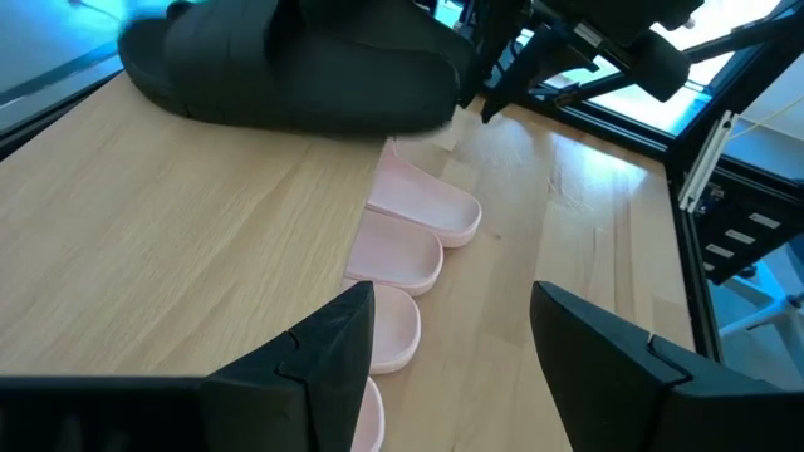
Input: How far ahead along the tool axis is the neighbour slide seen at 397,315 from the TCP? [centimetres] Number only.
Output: 21.5
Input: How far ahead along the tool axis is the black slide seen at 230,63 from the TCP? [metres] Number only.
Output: 0.189
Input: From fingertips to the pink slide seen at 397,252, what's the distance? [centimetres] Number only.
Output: 29.5
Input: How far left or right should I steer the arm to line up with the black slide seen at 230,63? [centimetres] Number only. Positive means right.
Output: -12.5
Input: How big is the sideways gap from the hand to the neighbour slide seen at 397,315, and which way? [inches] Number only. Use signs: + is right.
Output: -0.7
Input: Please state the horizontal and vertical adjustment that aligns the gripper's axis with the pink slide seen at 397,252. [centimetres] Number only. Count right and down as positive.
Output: (-1.9, 10.3)
